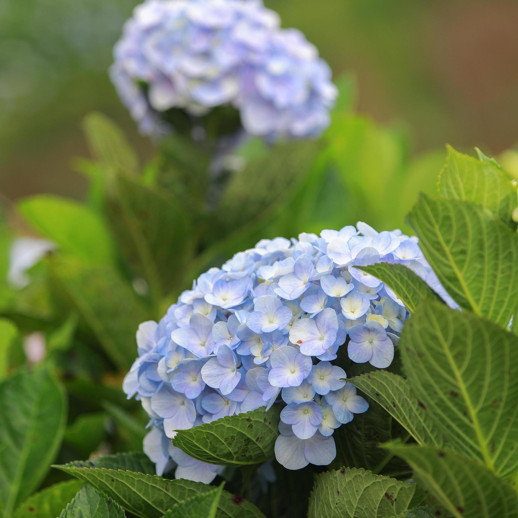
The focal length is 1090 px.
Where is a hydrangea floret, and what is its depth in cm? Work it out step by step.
Position in the image: (272, 342)
Edge pixels: (144, 440), (418, 252)
Size in pixels = √((418 - 144)² + (440 - 252)²) = 332 px
Actual size ≈ 19.0 cm
Depth = focal length × actual size / size in pixels = 1090 × 19.0 / 332 = 62.4 cm
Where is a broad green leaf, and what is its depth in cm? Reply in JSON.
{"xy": [474, 385], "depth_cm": 55.2}
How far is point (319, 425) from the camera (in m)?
0.609
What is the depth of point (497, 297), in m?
0.583
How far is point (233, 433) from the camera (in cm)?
59.7
